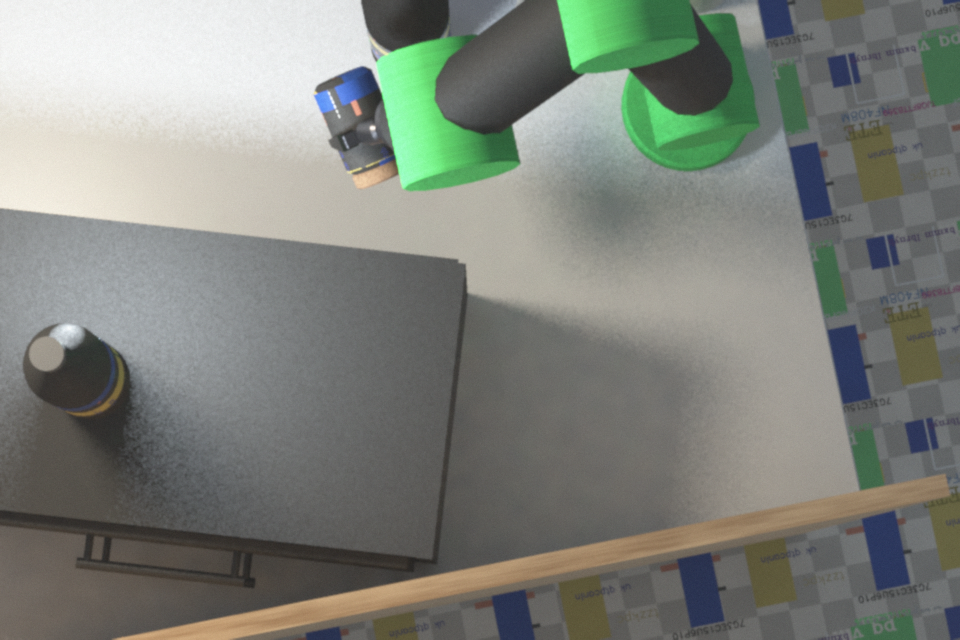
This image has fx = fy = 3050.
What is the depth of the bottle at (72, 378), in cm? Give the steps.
Physical size ≈ 7.2 cm
Edge pixels: (59, 407), (94, 335)
Size in the image = √((94 − 59)² + (407 − 335)²) = 80 px
Distance from the camera = focal length × physical size ÷ size in the image = 3050 × 7.2 ÷ 80 = 274.5 cm
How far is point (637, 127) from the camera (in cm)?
324.1
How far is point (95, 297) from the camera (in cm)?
296.0
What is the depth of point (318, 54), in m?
3.29
